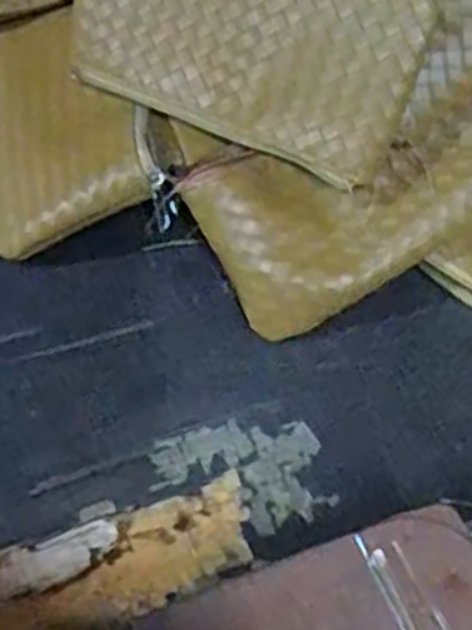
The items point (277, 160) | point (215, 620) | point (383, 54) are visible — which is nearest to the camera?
point (215, 620)

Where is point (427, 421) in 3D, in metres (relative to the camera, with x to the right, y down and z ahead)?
(0.102, 0.056, 0.468)

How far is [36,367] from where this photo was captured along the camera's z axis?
0.487 metres

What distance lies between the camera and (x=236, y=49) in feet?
1.543

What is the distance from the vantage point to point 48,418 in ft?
1.537

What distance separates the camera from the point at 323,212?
0.497m

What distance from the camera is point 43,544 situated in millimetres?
421

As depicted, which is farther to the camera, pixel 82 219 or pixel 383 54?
pixel 82 219

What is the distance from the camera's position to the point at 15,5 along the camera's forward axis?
58.9 centimetres

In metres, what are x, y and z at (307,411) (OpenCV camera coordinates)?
(0.038, 0.051, 0.472)

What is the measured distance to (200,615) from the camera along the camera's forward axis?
1.068ft

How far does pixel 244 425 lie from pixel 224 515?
2.05 inches

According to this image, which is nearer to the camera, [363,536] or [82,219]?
[363,536]

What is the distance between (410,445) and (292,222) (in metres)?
0.136

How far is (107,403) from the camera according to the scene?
0.473 m

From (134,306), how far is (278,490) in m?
0.141

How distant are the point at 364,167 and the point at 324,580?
0.722 ft

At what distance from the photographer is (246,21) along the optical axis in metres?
0.462

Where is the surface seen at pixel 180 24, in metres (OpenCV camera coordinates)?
(-0.031, -0.162, 0.480)

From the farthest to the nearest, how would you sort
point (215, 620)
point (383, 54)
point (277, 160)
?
point (277, 160), point (383, 54), point (215, 620)

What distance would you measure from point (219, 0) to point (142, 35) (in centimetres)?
5.3

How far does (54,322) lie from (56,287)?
26 mm

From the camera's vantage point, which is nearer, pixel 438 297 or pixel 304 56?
pixel 304 56
